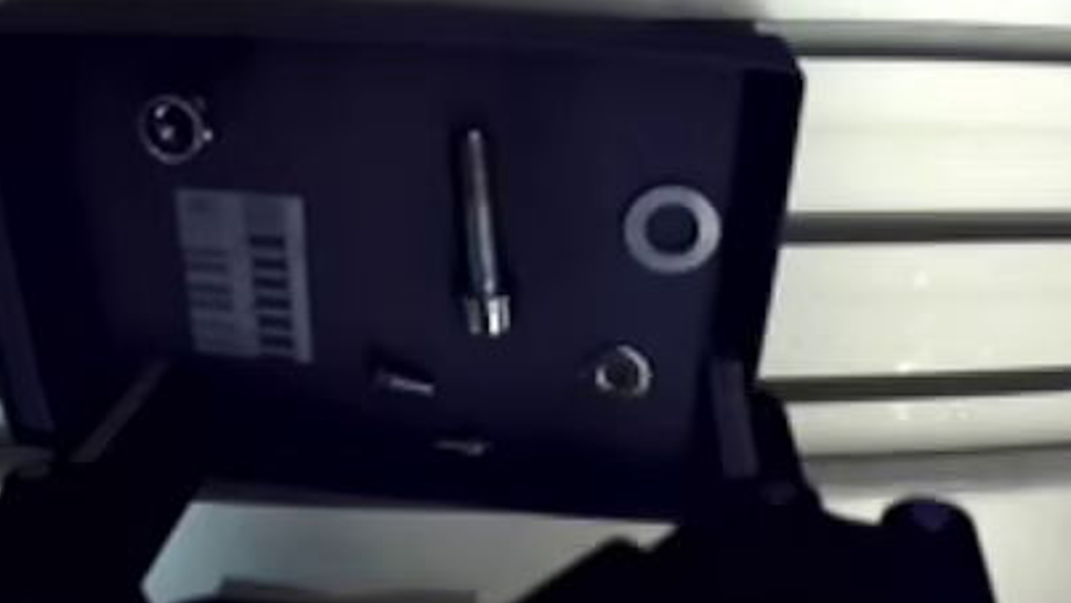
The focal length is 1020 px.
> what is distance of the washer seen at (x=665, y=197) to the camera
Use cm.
25 cm.
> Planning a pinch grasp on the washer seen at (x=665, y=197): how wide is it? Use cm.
2 cm.
